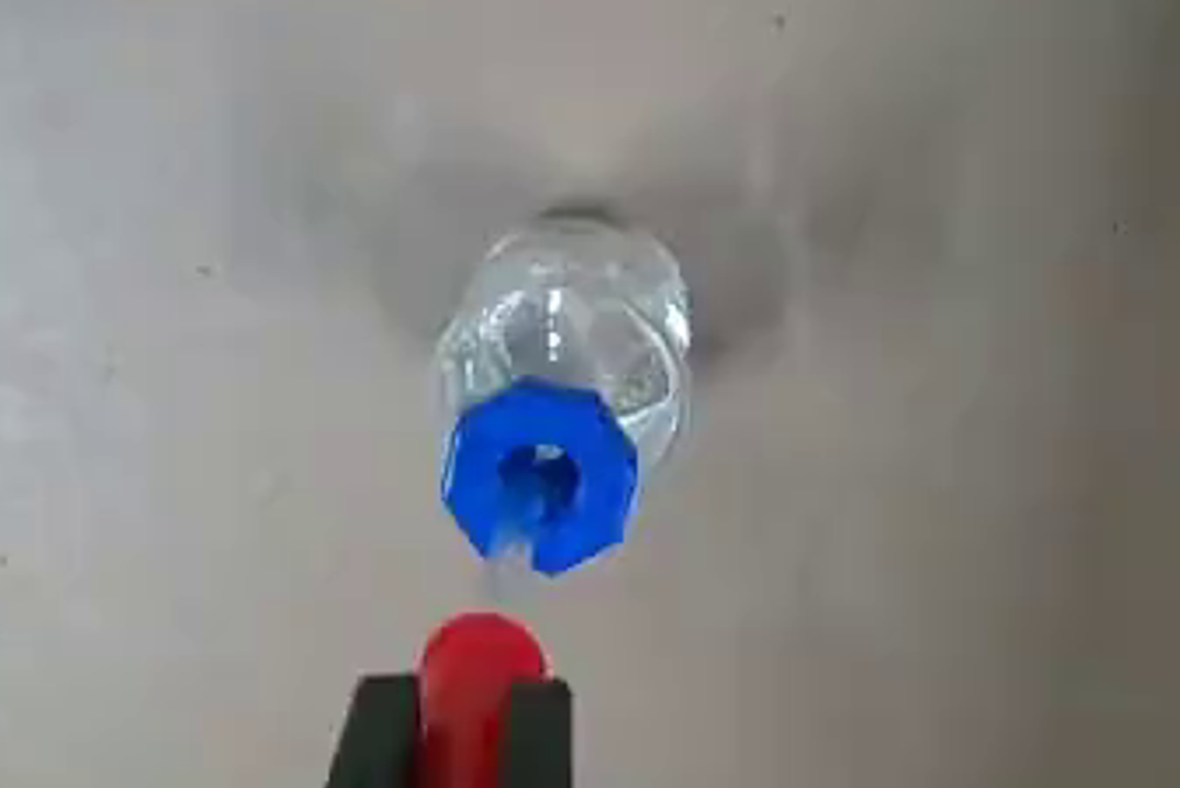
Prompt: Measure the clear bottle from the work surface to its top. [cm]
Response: 10.4 centimeters

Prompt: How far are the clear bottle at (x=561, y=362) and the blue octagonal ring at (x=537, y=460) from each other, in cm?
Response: 1.9 centimeters

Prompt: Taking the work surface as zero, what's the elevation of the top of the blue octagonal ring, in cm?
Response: 10.4 centimeters

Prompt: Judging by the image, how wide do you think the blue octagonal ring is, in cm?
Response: 3.5 centimeters

